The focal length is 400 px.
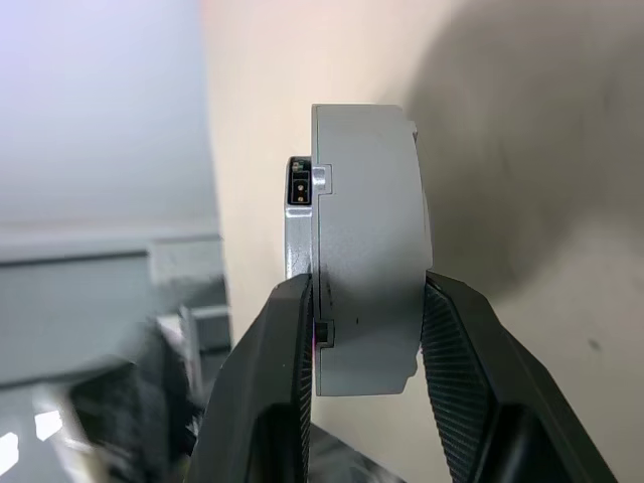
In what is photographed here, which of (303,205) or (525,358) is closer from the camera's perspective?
(525,358)

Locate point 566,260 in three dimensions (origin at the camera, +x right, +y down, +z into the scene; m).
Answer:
(0.069, 0.005, 0.110)

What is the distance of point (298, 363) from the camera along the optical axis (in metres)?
0.063

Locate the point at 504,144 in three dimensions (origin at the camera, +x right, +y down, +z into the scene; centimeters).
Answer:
(6.0, -3.2, 12.7)

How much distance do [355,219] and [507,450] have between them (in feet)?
0.167

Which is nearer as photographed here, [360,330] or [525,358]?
[525,358]

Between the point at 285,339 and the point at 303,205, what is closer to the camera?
the point at 285,339

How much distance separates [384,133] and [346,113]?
1.3cm

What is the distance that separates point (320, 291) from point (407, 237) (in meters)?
0.022

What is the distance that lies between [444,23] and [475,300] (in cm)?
12.1

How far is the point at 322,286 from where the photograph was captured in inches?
3.44

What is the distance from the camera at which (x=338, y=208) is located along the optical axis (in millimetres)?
90

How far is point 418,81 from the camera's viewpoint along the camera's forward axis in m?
0.166

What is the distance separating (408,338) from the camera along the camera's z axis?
3.59 inches

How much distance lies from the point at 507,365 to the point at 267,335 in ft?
0.131

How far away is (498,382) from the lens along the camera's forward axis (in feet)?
0.203

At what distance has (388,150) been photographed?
0.319 ft

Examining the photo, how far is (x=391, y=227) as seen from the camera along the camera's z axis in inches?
3.46

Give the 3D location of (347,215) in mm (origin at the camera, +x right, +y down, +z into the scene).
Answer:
(7, -6, 89)

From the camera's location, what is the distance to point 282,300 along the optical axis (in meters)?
0.076
